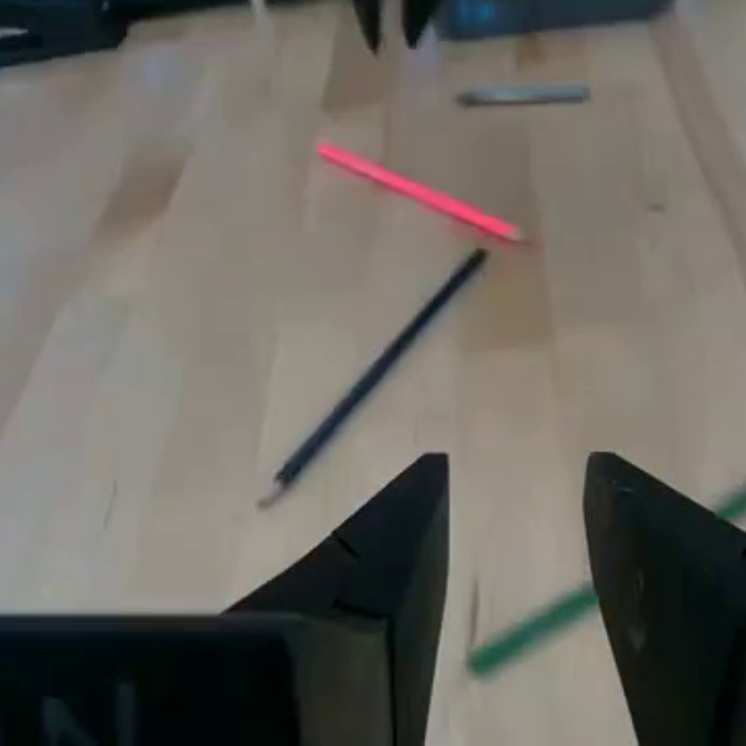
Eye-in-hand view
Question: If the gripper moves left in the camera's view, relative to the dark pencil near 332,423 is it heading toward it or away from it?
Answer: toward it

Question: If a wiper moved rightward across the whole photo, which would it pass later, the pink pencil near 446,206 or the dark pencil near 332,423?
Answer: the pink pencil

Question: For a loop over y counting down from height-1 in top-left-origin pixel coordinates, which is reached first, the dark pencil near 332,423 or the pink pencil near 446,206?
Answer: the dark pencil

